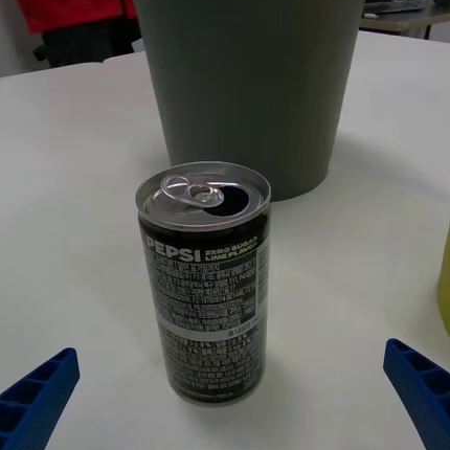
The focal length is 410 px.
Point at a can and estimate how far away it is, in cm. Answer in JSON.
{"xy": [206, 244], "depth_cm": 14.3}
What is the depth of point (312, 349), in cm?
22.6
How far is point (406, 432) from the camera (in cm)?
18.5
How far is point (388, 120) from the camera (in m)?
0.505
